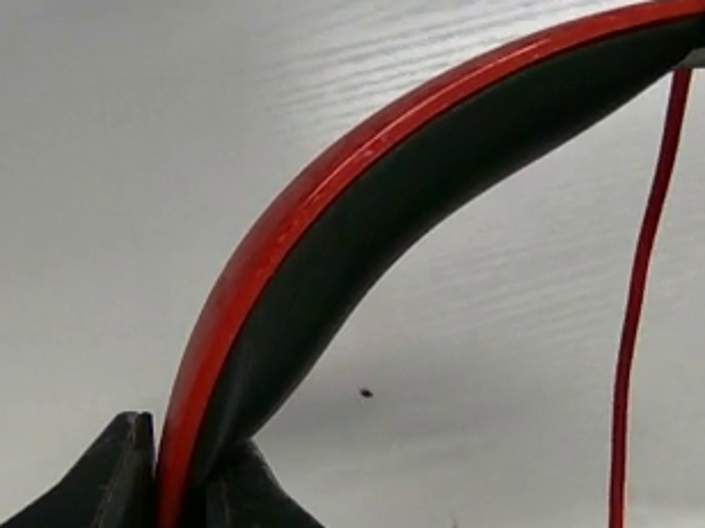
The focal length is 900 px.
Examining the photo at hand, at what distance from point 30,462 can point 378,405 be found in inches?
5.49

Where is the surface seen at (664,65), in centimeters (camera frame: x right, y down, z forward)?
(4.1, -2.6, 12.8)

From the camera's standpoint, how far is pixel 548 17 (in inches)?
14.23

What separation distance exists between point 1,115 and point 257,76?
10.3 cm

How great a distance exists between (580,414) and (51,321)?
0.682 ft

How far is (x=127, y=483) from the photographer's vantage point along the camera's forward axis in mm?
104

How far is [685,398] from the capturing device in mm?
357

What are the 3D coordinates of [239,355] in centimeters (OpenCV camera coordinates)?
(-1.4, 1.2, 11.2)

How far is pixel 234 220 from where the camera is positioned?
0.349m

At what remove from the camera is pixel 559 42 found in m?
0.124

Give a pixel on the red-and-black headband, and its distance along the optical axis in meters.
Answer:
[392,161], 0.117 meters

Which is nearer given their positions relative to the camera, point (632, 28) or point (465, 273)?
point (632, 28)

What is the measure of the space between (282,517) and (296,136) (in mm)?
268

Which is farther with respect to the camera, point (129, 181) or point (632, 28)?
point (129, 181)

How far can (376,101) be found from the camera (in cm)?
35.5

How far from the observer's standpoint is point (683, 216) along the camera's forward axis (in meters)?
0.361

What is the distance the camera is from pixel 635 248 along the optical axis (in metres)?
0.359
